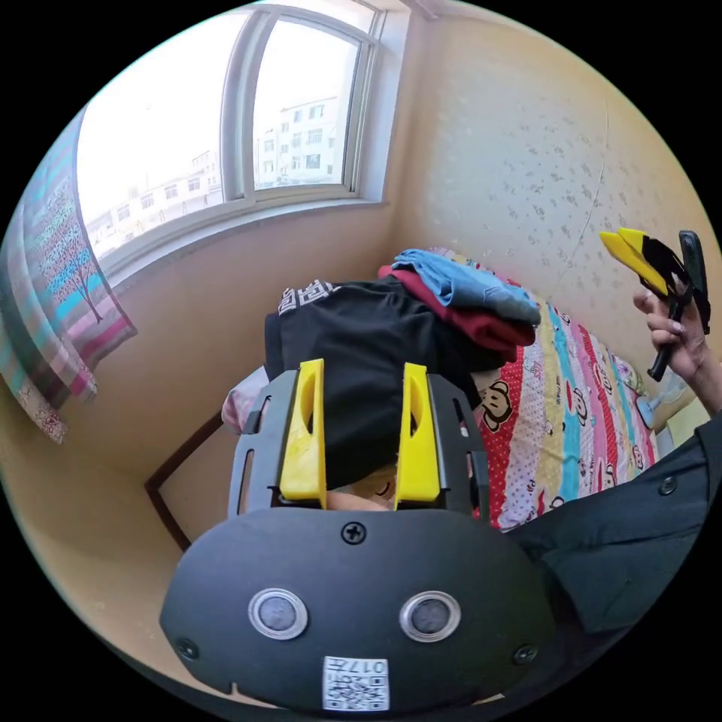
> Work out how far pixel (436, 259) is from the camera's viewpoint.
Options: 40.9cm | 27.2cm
40.9cm
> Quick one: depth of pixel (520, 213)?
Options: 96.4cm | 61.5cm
96.4cm
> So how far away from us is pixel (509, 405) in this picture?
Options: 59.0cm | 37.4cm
59.0cm
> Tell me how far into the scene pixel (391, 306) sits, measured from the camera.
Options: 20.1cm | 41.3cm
41.3cm
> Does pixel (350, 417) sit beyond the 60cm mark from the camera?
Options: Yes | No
No
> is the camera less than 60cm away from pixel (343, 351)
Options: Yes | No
Yes
